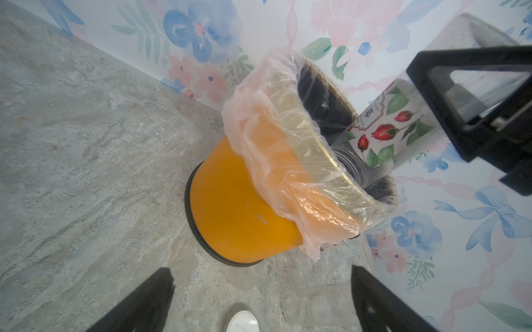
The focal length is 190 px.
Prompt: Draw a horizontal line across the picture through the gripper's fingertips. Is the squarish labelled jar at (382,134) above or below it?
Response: above

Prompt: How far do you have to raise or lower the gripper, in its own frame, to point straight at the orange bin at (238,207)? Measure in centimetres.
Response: down 6.5 cm

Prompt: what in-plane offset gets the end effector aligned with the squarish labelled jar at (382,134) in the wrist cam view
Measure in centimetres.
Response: right 10.4 cm and up 4.0 cm

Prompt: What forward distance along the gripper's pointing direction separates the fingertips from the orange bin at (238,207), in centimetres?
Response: 13.5 cm

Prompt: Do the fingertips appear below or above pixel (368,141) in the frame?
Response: below

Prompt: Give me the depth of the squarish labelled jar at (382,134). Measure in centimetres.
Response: 16.1 cm

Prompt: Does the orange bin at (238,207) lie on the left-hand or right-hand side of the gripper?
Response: left

